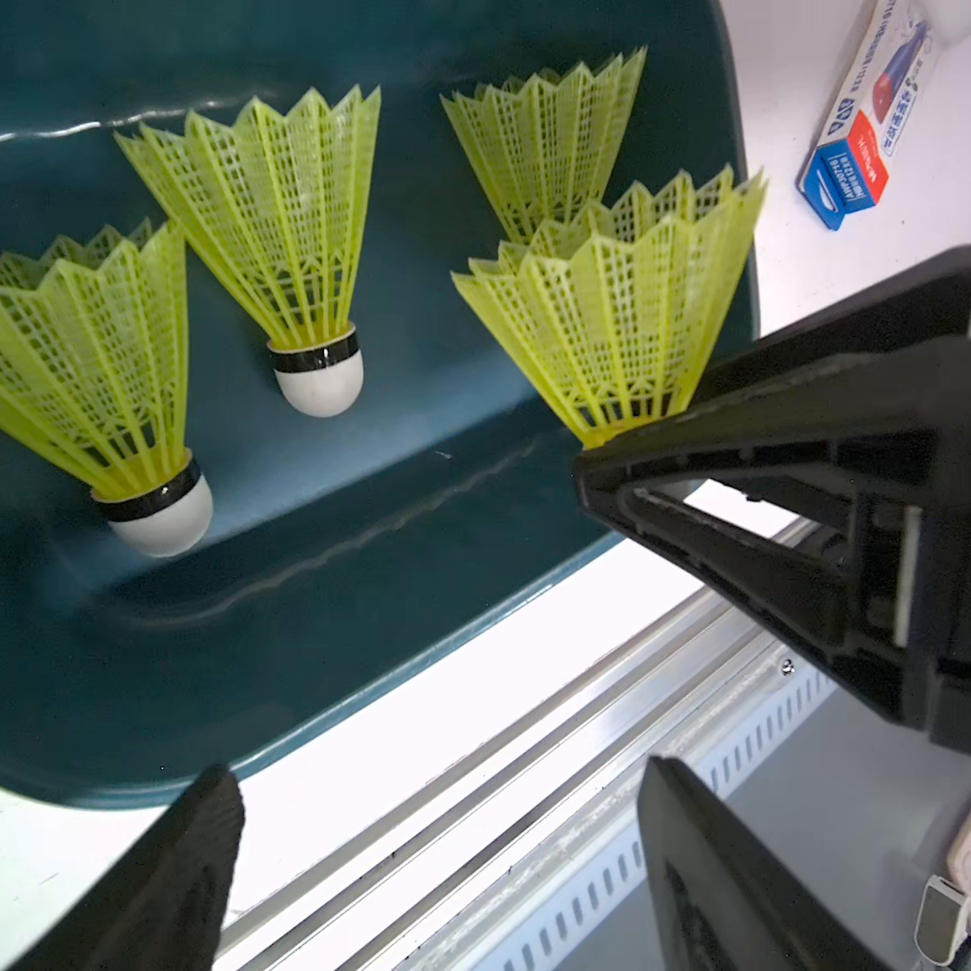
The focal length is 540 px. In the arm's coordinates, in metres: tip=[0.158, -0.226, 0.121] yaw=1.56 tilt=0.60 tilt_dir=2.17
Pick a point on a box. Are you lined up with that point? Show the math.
Box: pixel (18, 672)
Spot straight below the gripper: (352, 665)
Gap right in the picture ≈ -0.070 m
Gap up in the picture ≈ 0.007 m
Picture right, in the arm's axes = (cos(yaw), sin(yaw)) = (cos(1.56), sin(1.56)) = (0.011, 1.000)
Picture up, in the arm's axes = (-sin(yaw), cos(yaw)) = (-1.000, 0.011)
Move = gap right × picture right + gap up × picture up = -0.070 × (0.011, 1.000) + 0.007 × (-1.000, 0.011) = (-0.008, -0.070) m
Goal = tip + move = (0.158, -0.226) + (-0.008, -0.070) = (0.150, -0.296) m
Distance to move = √((-0.008)² + (-0.070)²) = 0.070 m
Lined up (within 0.02 m)? 0.070 ≥ 0.02, so no
